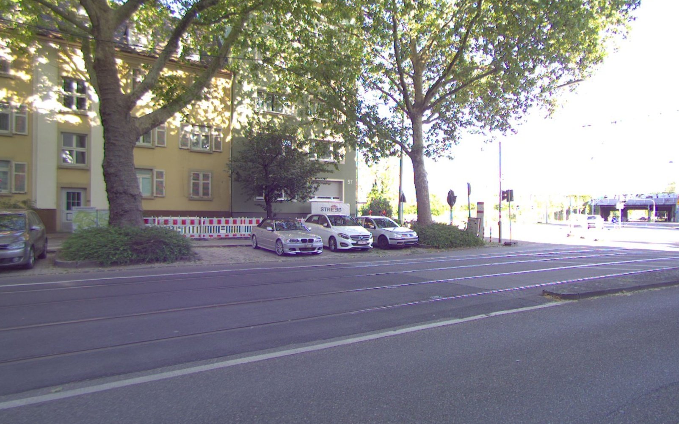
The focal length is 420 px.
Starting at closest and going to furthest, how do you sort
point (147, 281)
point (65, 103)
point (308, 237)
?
point (147, 281), point (308, 237), point (65, 103)

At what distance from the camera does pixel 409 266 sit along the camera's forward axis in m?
11.0

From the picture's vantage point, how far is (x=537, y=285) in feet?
26.6

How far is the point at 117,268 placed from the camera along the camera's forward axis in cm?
1111

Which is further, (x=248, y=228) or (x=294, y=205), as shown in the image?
(x=294, y=205)

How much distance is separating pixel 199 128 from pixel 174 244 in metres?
15.3

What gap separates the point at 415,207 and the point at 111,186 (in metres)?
14.2

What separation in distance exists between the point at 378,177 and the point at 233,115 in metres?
39.5

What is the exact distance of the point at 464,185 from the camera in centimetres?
2143

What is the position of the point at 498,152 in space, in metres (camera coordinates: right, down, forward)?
(9.16, -3.31, 23.85)

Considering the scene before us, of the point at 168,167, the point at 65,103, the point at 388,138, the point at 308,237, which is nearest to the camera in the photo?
the point at 308,237

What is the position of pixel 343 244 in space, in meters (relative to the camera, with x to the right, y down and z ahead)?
(0.18, 1.28, 17.06)

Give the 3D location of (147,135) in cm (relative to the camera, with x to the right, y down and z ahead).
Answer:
(-1158, -446, 2534)

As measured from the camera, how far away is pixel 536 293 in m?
7.30

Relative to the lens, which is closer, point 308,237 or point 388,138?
point 308,237

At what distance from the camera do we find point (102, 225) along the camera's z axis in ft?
44.3

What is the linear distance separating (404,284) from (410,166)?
14958 mm

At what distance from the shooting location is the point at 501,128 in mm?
26046

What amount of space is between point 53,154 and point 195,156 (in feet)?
24.2

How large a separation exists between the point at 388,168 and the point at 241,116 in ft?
128

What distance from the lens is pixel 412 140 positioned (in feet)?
74.2

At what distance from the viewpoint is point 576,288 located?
292 inches
